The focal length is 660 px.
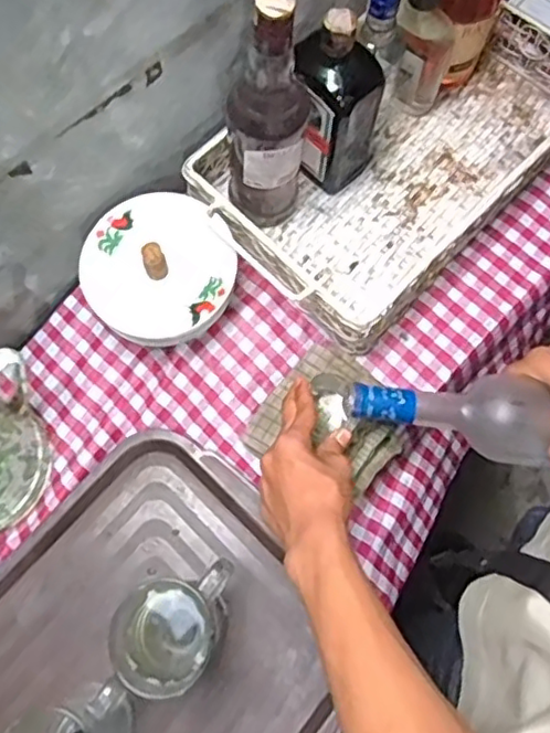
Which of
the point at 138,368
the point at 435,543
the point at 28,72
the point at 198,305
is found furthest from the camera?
the point at 435,543

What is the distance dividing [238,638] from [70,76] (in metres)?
0.514

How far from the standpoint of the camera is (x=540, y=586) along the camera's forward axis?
1.552 ft

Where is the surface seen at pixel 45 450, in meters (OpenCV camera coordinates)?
(-0.230, 0.080, 0.686)

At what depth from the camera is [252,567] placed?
0.665 meters

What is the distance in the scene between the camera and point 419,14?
627mm

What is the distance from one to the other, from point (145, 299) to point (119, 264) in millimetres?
46

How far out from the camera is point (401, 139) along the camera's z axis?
74.3 cm

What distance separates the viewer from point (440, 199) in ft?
2.351

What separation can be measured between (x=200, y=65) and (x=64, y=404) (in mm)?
372

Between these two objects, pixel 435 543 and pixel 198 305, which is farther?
pixel 435 543

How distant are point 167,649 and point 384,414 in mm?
260

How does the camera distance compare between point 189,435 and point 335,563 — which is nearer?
point 335,563

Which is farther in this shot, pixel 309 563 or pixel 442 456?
pixel 442 456

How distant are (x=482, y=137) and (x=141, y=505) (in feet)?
1.787

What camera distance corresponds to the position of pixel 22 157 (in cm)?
51.9

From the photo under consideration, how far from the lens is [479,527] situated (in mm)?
1325

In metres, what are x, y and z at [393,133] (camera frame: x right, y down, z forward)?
(0.140, -0.276, 0.748)

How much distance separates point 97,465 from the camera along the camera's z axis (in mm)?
683

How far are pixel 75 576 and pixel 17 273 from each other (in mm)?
293

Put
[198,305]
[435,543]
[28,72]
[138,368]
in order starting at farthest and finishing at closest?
[435,543]
[138,368]
[198,305]
[28,72]

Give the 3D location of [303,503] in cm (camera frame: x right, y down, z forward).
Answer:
(2.1, 9.9, 52.7)

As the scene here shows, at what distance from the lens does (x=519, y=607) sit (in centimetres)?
46.6
